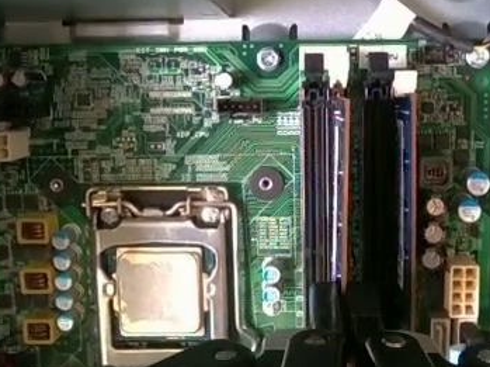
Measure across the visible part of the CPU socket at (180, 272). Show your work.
Real size ≈ 4.9 cm
Edges: (96, 280), (235, 267)
Size in pixels = √((235 - 96)² + (280 - 267)²) = 140 px
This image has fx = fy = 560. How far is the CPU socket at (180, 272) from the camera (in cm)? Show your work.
Distance from the camera = focal length × real size / size in pixels = 560 × 4.9 / 140 = 19.6 cm
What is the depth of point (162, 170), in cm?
19.6
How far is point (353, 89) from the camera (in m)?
0.18
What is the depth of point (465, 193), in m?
0.19
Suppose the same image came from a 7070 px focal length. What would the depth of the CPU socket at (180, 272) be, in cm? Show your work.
Distance from the camera = focal length × real size / size in pixels = 7070 × 4.9 / 140 = 247.4 cm
